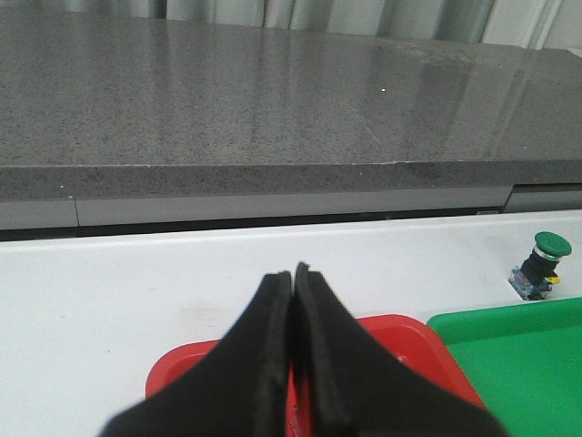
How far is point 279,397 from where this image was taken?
0.074 meters

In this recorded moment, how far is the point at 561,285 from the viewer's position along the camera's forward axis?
21.59 inches

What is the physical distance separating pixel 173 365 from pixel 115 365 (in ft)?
0.211

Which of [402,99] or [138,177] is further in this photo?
[402,99]

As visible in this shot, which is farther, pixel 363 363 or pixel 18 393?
pixel 18 393

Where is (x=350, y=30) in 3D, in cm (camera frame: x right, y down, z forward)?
(14.6, -41.7, 111.6)

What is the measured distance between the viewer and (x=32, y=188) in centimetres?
47.0

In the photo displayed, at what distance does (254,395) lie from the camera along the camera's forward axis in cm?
6.4

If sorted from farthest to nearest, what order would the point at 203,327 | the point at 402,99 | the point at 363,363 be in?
the point at 402,99
the point at 203,327
the point at 363,363

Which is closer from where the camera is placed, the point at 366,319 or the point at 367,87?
the point at 366,319

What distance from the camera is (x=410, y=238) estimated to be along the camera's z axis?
23.38 inches

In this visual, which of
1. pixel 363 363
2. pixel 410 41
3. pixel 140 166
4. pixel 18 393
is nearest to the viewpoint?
pixel 363 363

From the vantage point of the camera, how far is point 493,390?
41.0cm

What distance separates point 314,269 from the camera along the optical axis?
52.6 cm

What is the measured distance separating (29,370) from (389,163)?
43.3 cm

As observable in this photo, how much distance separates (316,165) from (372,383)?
1.554 ft

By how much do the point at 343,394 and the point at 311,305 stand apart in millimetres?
34

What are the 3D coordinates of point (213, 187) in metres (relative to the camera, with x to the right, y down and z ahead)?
(-0.092, -0.013, 0.520)

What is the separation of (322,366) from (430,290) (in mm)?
474

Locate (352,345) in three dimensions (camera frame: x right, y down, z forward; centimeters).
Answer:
(1.1, 2.6, 8.0)

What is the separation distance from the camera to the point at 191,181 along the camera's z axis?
508 millimetres

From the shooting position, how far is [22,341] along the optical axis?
1.312 ft

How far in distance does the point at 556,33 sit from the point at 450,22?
336 millimetres
